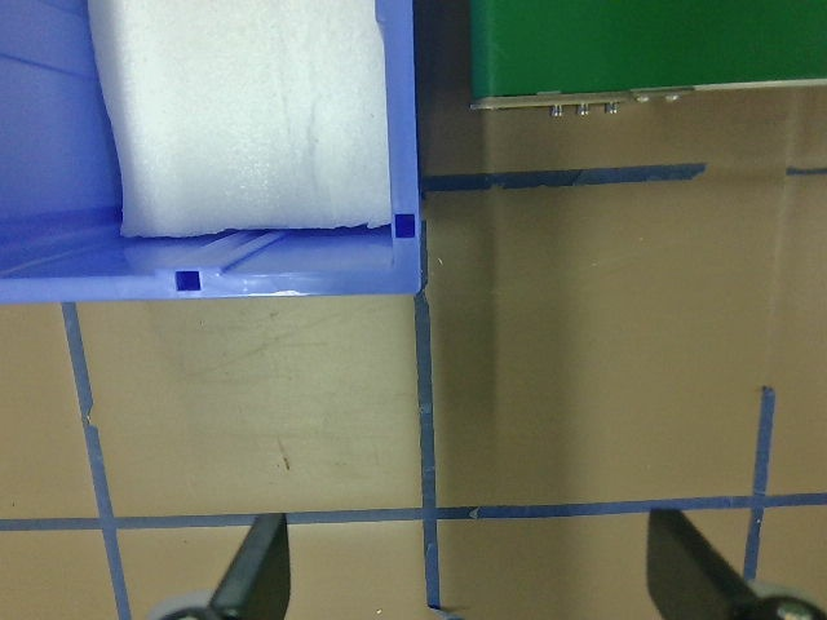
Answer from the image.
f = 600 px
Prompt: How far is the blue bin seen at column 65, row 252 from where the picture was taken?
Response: 0.312 m

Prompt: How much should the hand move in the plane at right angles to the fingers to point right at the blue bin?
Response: Left 0.197 m, then up 0.071 m

